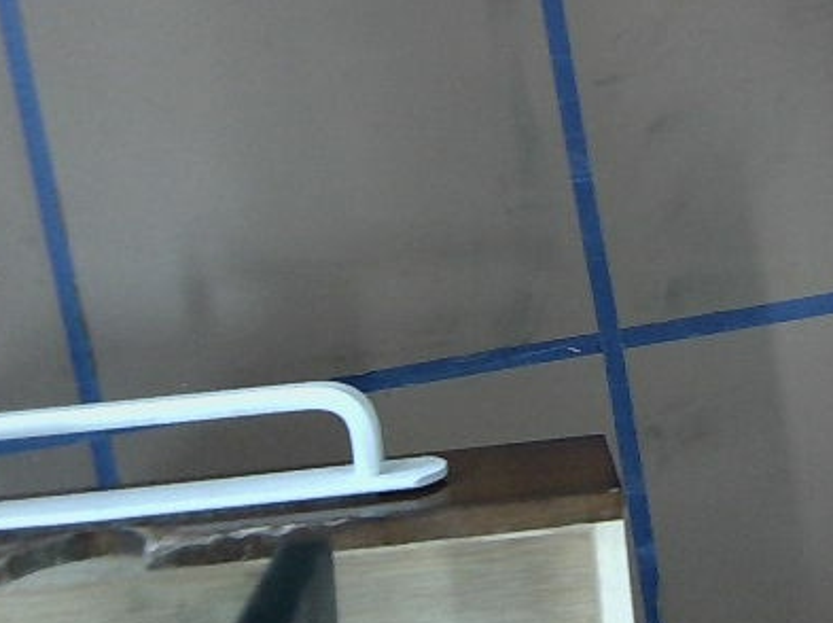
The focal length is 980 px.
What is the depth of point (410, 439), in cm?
46.8
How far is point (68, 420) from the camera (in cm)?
31.4
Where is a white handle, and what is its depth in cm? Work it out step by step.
Position in the image: (371, 475)
Edge pixels: (148, 400), (159, 514)
Size in the image = √((159 − 148)² + (514 − 400)²) = 115 px
Actual size ≈ 3.5 cm
Distance = focal length × actual size / size in the image = 980 × 3.5 / 115 = 29.8 cm
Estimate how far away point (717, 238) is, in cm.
46.4
